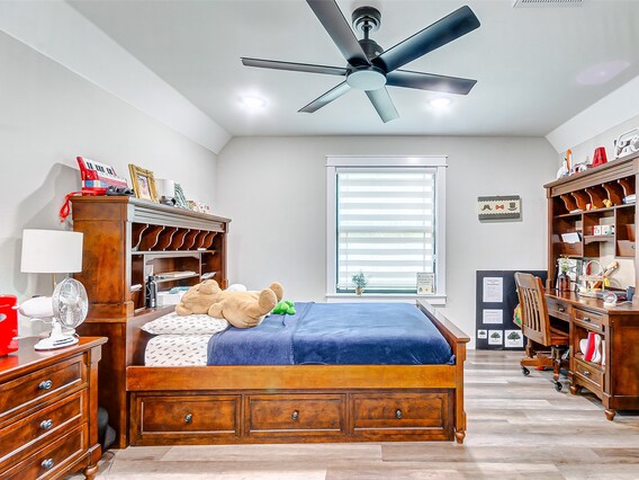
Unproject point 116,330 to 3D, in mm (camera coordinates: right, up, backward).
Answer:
(-1252, -560, -2247)

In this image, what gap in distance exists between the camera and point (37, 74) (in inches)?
83.3

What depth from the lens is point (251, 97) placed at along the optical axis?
3324 millimetres

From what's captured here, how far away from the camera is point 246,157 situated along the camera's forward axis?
14.9ft

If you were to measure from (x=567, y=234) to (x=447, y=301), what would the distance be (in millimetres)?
1519

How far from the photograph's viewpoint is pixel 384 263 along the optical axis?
4.50 metres

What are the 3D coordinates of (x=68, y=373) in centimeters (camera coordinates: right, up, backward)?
(-126, -67, -183)

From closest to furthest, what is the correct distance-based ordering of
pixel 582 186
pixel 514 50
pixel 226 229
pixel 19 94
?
pixel 19 94 < pixel 514 50 < pixel 582 186 < pixel 226 229

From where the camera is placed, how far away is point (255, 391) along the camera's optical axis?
230 centimetres

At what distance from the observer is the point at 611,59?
2502 millimetres

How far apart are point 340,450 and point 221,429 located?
0.78m

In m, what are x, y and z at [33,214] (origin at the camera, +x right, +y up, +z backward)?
(-1.62, 0.14, -2.08)

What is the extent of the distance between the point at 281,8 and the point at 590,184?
3.12 m

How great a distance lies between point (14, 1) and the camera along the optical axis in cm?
186

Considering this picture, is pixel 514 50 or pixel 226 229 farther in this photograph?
pixel 226 229

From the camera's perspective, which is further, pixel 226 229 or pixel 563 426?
pixel 226 229

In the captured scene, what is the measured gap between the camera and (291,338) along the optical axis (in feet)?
7.73

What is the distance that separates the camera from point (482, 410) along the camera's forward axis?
2.73 m

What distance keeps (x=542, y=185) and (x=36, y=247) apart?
487 cm

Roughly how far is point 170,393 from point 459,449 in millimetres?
1873

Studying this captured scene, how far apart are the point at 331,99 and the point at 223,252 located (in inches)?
90.7

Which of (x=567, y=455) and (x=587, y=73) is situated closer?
(x=567, y=455)

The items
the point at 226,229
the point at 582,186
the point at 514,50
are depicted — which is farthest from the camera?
the point at 226,229
